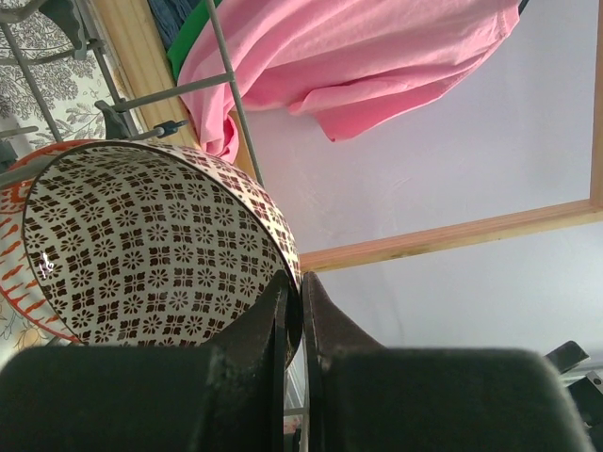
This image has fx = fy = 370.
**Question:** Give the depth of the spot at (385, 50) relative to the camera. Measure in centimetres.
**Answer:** Estimated at 51.2 cm.

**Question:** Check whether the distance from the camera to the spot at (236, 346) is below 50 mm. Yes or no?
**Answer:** No.

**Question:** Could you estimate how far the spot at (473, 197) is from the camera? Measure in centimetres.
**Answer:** Roughly 66.0 cm from the viewpoint.

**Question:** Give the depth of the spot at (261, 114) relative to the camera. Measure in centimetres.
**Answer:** Its depth is about 63.1 cm.

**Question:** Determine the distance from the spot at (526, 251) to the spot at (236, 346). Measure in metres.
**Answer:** roughly 0.764 m

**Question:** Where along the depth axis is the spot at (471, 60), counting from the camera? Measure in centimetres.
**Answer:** I'd estimate 53.6 cm.

